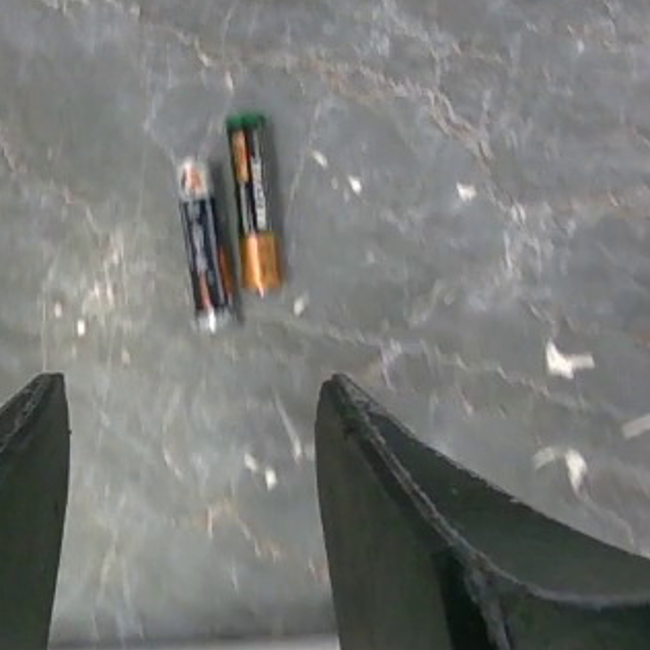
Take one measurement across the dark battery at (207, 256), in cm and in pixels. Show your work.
Actual size ≈ 4.1 cm
Edges: (194, 160), (217, 327)
Size in pixels = √((217 - 194)² + (327 - 160)²) = 169 px
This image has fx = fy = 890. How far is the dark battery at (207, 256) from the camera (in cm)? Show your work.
Depth = focal length × actual size / size in pixels = 890 × 4.1 / 169 = 21.6 cm
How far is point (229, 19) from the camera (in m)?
0.222
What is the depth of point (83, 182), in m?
0.228
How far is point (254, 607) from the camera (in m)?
0.221
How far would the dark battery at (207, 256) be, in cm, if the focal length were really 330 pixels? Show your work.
Depth = focal length × actual size / size in pixels = 330 × 4.1 / 169 = 8.0 cm
